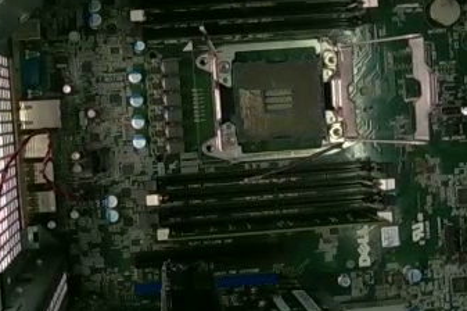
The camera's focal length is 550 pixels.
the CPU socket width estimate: 3.1 inches
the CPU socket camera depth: 14.0 inches
